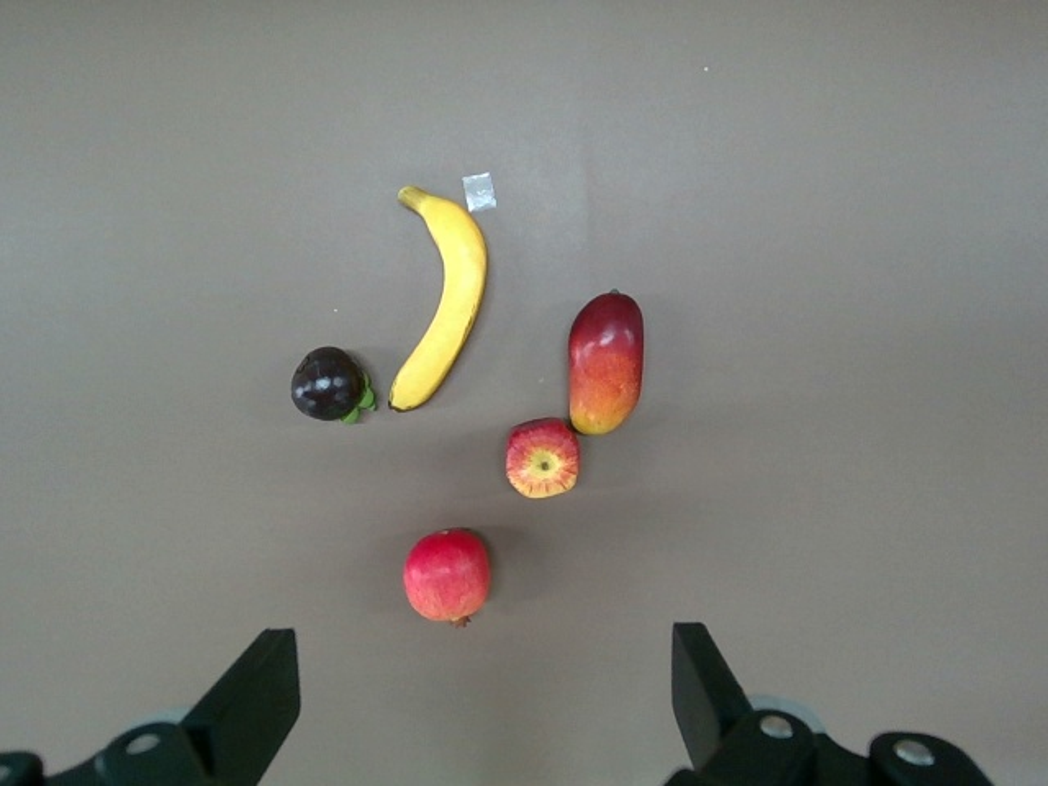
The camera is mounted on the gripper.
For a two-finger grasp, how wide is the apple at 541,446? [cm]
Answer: 6.0 cm
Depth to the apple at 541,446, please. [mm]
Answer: 525 mm
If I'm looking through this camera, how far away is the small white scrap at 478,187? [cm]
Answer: 54.3 cm
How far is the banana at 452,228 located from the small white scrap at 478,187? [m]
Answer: 0.050 m
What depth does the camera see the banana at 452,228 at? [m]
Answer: 0.523 m
